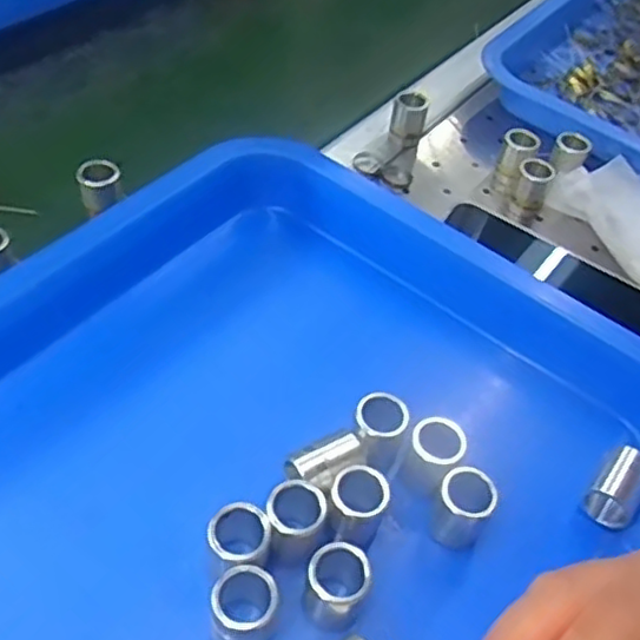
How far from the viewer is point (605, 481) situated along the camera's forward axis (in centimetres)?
32.6

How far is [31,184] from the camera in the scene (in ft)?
1.508

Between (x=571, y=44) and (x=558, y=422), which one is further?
(x=571, y=44)

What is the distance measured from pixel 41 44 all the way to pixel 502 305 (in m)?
0.420

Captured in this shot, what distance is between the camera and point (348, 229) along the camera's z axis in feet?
1.371

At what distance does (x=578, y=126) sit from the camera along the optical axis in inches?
20.43

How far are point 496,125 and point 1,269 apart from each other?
36.2 centimetres

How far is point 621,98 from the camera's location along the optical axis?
57.6cm

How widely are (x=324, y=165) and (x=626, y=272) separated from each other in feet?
0.657

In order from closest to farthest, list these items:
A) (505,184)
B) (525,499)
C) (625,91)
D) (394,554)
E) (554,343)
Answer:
1. (394,554)
2. (525,499)
3. (554,343)
4. (505,184)
5. (625,91)

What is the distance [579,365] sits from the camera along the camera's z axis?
0.371 metres

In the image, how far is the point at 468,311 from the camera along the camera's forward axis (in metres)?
0.393

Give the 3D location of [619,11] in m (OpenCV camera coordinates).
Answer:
(0.278, -0.286, 0.683)

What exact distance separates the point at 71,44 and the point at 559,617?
0.550 meters

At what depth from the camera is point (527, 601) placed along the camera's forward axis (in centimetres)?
19.8

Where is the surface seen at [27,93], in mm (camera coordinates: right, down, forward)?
(-205, -159, 531)

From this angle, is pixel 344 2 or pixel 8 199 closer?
pixel 8 199

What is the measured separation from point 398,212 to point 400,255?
0.023m

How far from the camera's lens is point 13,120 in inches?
19.86

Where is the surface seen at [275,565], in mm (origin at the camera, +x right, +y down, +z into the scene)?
(-18, 98, 293)

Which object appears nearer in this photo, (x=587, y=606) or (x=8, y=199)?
(x=587, y=606)

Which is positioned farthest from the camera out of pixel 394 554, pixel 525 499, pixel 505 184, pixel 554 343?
pixel 505 184

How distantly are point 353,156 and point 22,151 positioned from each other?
0.701 feet
